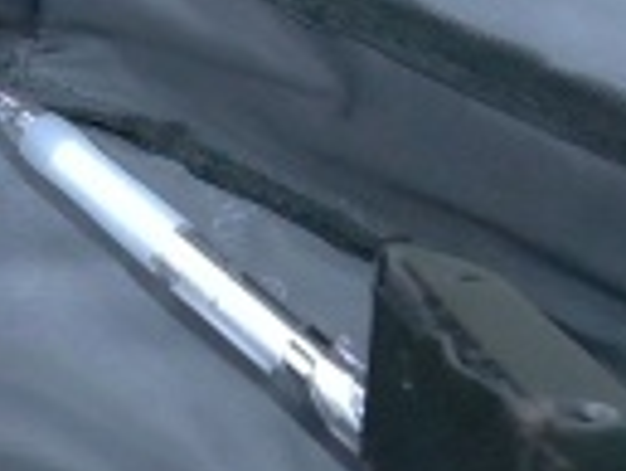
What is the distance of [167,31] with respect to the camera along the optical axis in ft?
0.693

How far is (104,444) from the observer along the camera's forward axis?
0.561ft

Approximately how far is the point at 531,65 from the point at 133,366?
0.272 ft

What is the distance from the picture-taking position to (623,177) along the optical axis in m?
0.184

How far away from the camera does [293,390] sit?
0.602 feet

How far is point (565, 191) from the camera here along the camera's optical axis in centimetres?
19.0

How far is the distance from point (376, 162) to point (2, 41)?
0.085 metres

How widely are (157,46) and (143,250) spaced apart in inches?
1.76

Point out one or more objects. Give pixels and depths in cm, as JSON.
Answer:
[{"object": "case", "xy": [424, 143], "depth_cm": 19.8}, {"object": "pen", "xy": [172, 254], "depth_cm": 19.5}]

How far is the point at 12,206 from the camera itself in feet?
0.656

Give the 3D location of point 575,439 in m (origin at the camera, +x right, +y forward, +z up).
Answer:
(0.017, 0.075, -0.014)

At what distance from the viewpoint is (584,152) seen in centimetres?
18.5

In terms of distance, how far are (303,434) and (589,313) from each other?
5.8cm

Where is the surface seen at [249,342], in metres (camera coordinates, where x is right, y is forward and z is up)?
(-0.012, 0.187, -0.019)

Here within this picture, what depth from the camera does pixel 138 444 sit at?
0.173m
